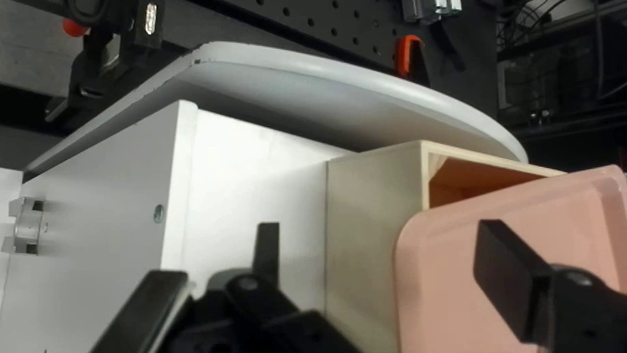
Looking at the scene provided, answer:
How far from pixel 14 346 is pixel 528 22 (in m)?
1.99

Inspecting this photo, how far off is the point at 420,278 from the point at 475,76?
1.444 feet

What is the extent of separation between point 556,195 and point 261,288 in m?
0.21

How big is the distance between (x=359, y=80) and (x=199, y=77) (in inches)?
2.83

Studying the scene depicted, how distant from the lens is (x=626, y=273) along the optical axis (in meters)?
0.30

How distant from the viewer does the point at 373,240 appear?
0.23m

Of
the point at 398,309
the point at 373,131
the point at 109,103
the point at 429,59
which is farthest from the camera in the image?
the point at 429,59

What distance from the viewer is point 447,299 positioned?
0.681 feet

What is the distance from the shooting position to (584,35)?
172.4 centimetres

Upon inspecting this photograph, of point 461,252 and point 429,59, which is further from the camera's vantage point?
point 429,59

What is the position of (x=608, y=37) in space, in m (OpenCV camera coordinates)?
(0.929, -0.438, 1.640)

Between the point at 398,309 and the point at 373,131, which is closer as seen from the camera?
the point at 398,309

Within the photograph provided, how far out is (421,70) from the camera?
0.47m

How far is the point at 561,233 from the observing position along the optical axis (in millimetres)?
275

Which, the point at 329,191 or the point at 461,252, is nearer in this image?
the point at 461,252

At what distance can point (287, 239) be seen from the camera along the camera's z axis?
0.24 m

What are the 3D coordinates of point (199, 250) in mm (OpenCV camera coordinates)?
(-48, 31, 207)

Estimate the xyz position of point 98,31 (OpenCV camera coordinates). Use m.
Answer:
(-0.153, -0.103, 0.356)

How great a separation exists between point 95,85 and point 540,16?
192.4cm

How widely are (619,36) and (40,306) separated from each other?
1830mm

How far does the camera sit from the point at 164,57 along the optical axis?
1.181ft

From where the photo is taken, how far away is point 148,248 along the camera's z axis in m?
0.20

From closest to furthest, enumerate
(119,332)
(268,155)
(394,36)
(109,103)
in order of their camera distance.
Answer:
1. (119,332)
2. (268,155)
3. (109,103)
4. (394,36)
